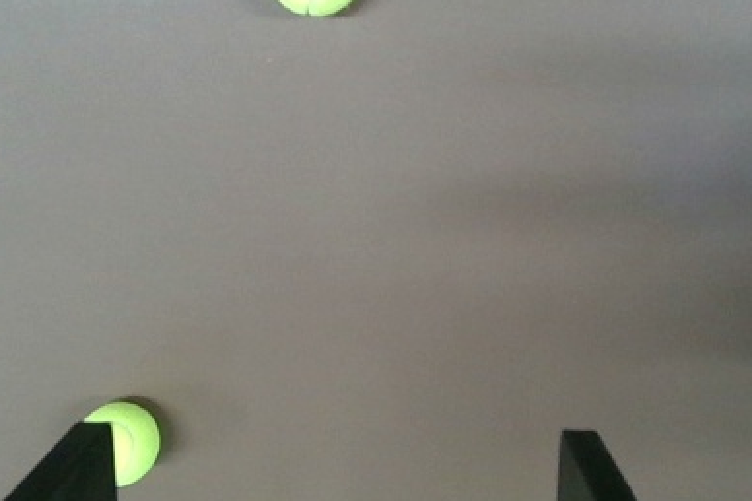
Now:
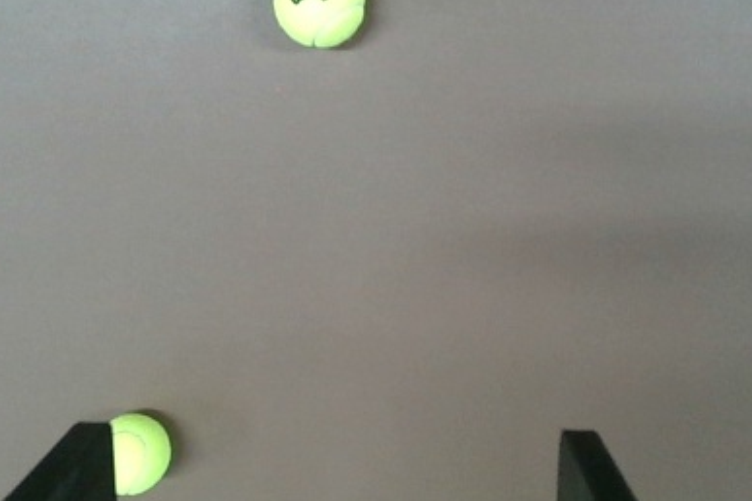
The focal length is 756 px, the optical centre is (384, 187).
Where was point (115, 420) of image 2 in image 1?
[102, 410]
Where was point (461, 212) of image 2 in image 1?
[467, 193]
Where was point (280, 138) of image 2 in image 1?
[272, 113]
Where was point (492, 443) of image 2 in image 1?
[496, 432]
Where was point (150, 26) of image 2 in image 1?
out of view
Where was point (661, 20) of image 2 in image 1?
out of view
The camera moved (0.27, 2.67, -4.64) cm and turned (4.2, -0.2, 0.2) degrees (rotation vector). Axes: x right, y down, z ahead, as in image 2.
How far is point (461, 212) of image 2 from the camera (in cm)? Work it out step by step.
Match in image 1: (467, 193)
Lens distortion: small
Corrected for the turn = (467, 193) rotated by (-4.2, 0.2, -0.2) degrees = (470, 248)
Parallax in y = 248 - 212 = 36 px
Pixels from centre = 248 - 187 = 61 px
Depth = (focal length * move down - pixels from centre * move ahead) / parallax = (756 * 2.67 - 61 * (-4.64)) / 36 = (2018.52 - (-283.04)) / 36 = 2301.56 / 36 = 63.9 cm
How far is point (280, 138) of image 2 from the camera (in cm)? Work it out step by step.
Match in image 1: (272, 113)
Lens distortion: small
Corrected for the turn = (272, 113) rotated by (-4.2, 0.2, -0.2) degrees = (275, 169)
Parallax in y = 169 - 138 = 31 px
Pixels from centre = 169 - 187 = -18 px
Depth = (focal length * move down - pixels from centre * move ahead) / parallax = (756 * 2.67 - (-18) * (-4.64)) / 31 = (2018.52 - 83.52) / 31 = 1935 / 31 = 62.4 cm
